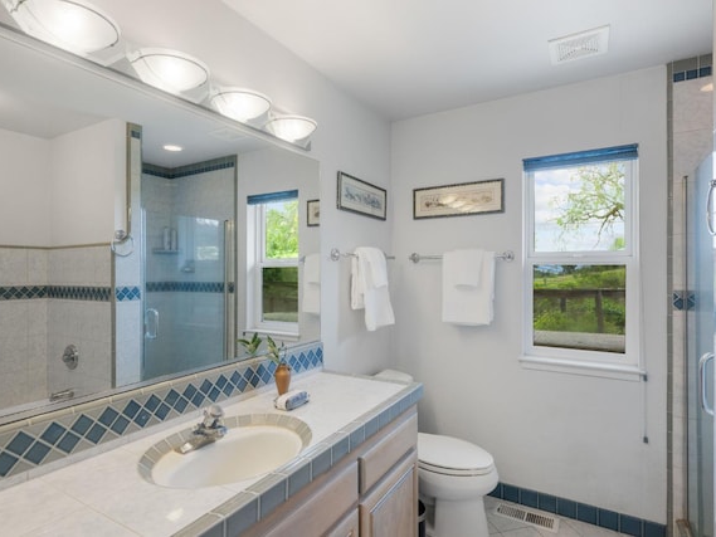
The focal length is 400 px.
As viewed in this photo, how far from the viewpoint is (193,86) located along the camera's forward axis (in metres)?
1.36

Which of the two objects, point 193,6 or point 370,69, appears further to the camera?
point 370,69

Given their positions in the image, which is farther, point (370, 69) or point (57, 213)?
point (370, 69)

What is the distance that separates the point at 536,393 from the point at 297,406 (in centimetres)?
153

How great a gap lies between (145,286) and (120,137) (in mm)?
458

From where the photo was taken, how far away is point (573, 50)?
6.12 feet

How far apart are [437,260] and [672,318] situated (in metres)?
1.24

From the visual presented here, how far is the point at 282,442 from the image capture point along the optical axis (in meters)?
1.25

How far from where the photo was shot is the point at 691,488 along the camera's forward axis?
185 cm

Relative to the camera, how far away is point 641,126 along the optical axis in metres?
2.06

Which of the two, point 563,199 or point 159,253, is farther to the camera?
point 563,199

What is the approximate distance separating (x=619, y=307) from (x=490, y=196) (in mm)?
930

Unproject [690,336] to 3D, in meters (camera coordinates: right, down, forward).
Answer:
(1.54, 0.32, 1.87)

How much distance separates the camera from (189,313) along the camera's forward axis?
1413 mm

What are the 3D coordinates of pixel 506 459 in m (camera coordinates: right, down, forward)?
(0.88, 1.13, 2.36)

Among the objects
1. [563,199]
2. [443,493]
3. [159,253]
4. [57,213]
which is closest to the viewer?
[57,213]

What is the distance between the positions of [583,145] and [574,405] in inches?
56.2

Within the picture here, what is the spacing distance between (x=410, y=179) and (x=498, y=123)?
63 centimetres

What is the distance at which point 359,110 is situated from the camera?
241 centimetres

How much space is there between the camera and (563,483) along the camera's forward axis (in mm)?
2209

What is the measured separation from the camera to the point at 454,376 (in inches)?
99.2

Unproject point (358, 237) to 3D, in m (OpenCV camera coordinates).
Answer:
(0.00, -0.18, 2.34)

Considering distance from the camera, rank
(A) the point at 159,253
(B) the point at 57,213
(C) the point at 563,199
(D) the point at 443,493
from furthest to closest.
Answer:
(C) the point at 563,199 > (D) the point at 443,493 > (A) the point at 159,253 > (B) the point at 57,213
